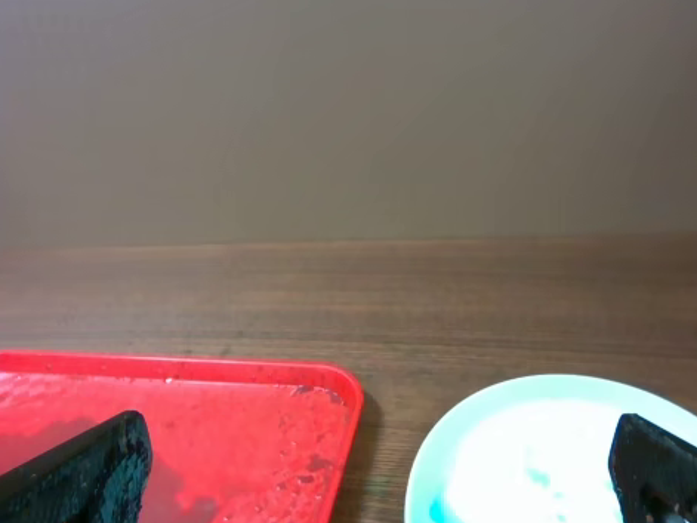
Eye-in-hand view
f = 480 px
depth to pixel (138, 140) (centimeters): 65.6
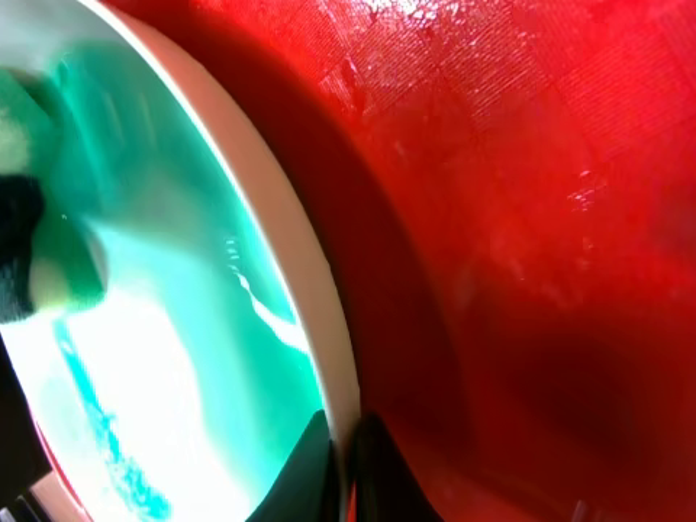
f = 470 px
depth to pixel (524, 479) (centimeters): 8.4
